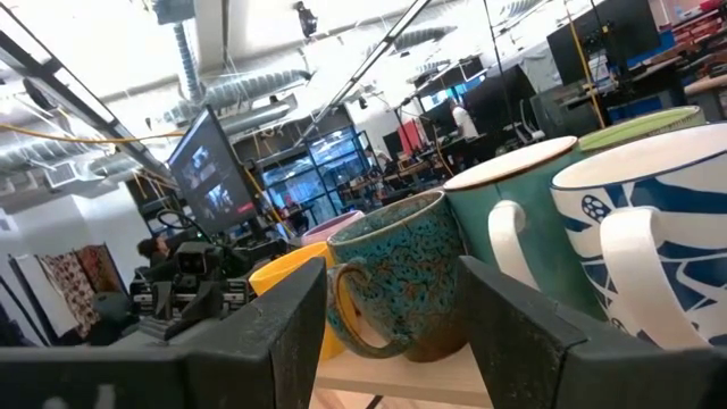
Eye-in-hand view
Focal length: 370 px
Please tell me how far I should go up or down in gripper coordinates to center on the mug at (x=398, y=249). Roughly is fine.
down 6cm

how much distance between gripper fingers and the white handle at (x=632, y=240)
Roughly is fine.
11cm

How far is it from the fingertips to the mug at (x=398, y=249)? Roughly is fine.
14cm

